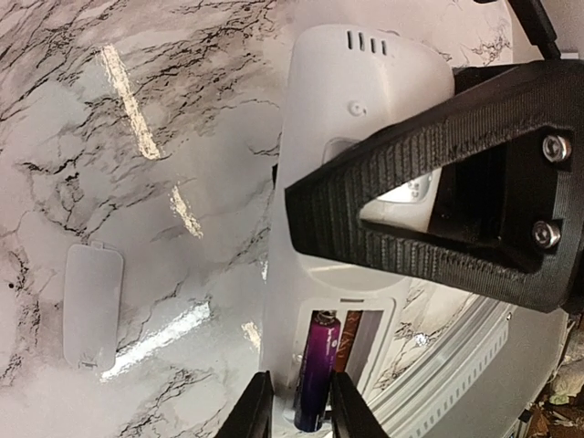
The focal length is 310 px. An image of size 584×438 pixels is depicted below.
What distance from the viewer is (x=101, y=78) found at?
108 millimetres

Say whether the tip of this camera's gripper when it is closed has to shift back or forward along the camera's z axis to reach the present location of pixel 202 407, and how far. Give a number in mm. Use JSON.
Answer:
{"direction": "forward", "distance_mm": 58}

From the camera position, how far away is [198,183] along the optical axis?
5.37 inches

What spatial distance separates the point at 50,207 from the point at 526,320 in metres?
0.514

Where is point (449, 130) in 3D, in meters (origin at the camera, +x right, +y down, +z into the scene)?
(0.030, -0.019, 0.055)

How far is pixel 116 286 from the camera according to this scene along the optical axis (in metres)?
0.123

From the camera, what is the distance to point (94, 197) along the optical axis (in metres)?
0.116

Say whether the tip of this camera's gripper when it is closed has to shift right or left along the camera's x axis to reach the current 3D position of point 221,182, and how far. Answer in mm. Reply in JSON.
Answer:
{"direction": "left", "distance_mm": 37}

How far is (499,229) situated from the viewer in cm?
7.5

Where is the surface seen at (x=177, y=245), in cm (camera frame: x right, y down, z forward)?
(-5.6, 0.9, 13.6)

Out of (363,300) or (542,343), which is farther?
(542,343)

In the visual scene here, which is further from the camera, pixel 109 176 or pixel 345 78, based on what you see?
pixel 109 176

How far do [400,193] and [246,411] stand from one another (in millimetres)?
66

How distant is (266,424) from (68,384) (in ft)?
0.389

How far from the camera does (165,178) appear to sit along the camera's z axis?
0.129m

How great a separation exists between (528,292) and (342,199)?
56mm

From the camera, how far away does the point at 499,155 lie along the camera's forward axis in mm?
73

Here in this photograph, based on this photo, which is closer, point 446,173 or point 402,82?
point 402,82

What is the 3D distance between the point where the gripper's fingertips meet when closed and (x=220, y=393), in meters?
0.088

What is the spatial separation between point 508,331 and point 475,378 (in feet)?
0.251

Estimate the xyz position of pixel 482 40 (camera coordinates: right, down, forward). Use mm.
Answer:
(176, -176, 221)

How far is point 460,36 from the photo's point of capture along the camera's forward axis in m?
0.205

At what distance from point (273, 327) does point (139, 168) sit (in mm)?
91

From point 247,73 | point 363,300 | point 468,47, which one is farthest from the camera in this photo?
point 468,47

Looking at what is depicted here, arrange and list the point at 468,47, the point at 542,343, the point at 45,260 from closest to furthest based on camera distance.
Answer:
1. the point at 45,260
2. the point at 468,47
3. the point at 542,343

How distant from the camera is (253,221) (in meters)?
0.151

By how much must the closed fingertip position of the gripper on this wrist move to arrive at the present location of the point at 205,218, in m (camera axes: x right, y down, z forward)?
(-0.044, -0.056, 0.047)
